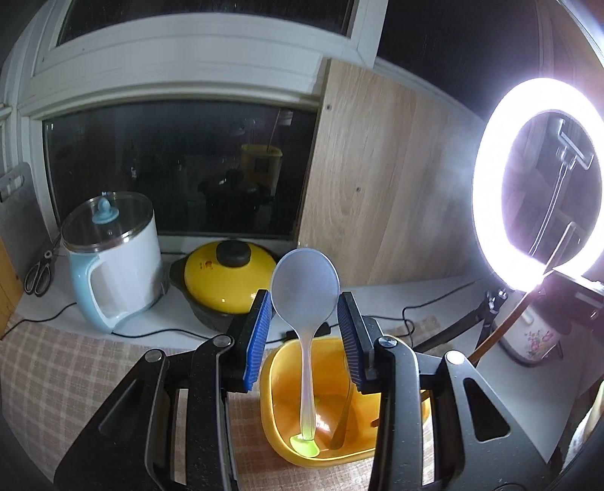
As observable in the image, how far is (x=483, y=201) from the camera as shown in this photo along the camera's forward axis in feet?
0.59

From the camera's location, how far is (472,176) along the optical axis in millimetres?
431

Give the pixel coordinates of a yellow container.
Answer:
(278,382)

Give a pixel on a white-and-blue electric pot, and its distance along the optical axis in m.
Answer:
(117, 264), 0.230 m

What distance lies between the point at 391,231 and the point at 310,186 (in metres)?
0.20

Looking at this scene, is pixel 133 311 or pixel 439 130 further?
pixel 439 130

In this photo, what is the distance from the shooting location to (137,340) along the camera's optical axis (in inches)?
10.10

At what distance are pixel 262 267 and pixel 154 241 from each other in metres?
0.18

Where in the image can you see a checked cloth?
(76, 359)

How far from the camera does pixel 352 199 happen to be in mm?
382

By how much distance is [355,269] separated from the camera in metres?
0.46

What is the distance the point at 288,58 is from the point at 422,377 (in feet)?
1.25

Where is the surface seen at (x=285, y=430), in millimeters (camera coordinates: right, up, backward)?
(-22, -230, -209)

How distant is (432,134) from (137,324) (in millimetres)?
606

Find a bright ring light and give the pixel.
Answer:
(536, 181)

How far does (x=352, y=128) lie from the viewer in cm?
32.5

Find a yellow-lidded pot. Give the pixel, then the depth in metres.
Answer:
[227, 276], 0.292 metres

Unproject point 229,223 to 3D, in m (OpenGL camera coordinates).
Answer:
(-0.156, 0.034, -0.476)

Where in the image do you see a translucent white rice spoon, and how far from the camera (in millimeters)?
(305, 280), 117 millimeters

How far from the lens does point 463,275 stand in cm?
61.1

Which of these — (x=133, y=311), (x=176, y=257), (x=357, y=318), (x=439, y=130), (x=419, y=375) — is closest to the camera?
(x=419, y=375)

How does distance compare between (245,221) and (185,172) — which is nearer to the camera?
(185,172)

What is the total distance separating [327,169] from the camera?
1.138 ft
